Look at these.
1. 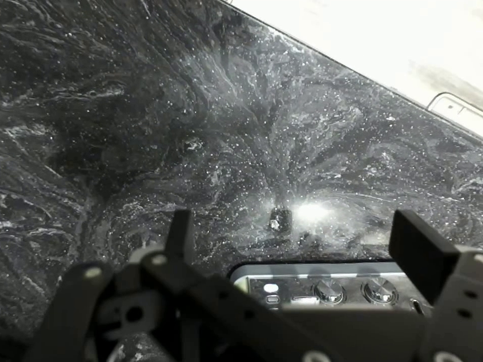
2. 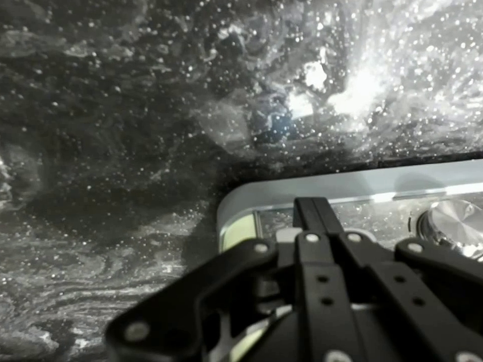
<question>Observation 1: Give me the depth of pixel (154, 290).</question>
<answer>About 10.8 cm from the camera.</answer>
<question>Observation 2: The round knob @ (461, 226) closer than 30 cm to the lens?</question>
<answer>Yes</answer>
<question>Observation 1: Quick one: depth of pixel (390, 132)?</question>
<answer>38.6 cm or so.</answer>
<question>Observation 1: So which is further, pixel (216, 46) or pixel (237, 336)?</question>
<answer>That's pixel (216, 46).</answer>
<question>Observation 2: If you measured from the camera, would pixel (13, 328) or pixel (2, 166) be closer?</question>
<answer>Pixel (2, 166) is nearer.</answer>
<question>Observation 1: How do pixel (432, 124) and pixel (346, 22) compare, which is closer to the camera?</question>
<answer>Pixel (346, 22), I think.</answer>
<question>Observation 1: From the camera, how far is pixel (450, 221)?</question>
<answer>44.9 cm.</answer>
